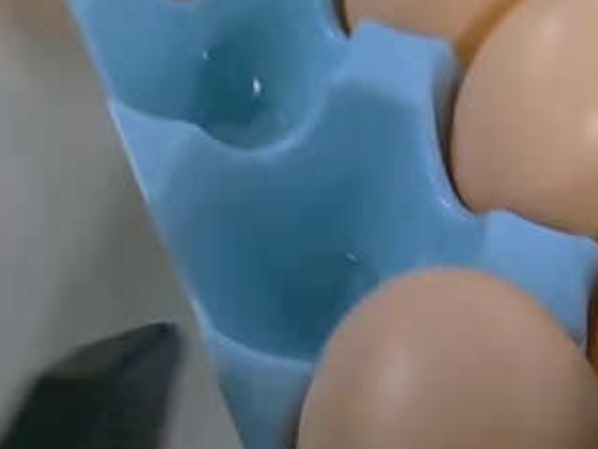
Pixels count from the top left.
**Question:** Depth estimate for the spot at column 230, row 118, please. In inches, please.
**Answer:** 6.6

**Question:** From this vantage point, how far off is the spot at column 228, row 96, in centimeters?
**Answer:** 16.6

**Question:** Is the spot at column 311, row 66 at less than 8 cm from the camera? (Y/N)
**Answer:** N.

